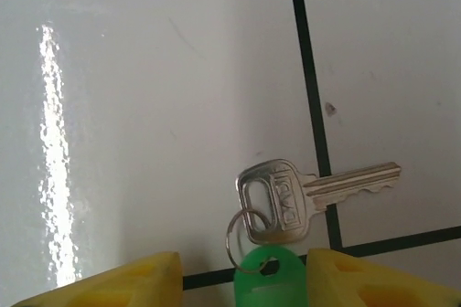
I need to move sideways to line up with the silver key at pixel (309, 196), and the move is 0.8 in to the right.
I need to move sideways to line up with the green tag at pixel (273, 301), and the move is 0.3 in to the right.
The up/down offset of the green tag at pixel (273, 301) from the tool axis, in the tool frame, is 0.7 in down.
